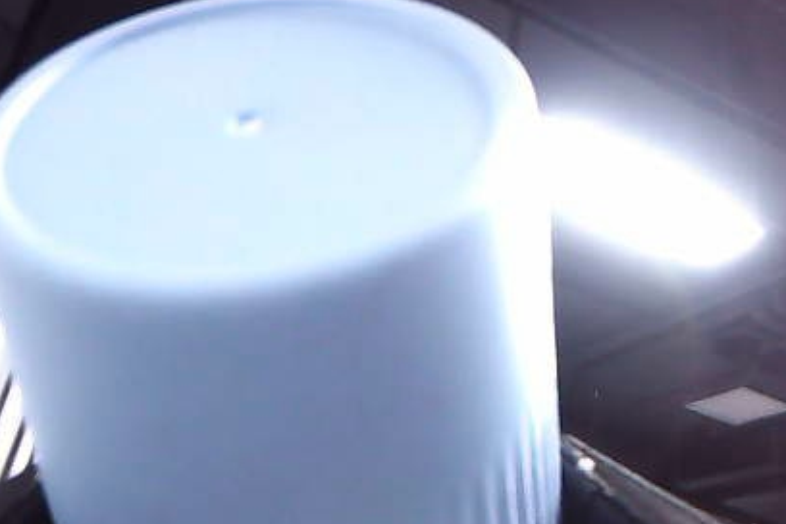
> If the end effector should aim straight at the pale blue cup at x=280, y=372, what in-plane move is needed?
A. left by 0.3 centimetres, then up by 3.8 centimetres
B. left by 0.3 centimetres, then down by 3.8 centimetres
A. left by 0.3 centimetres, then up by 3.8 centimetres
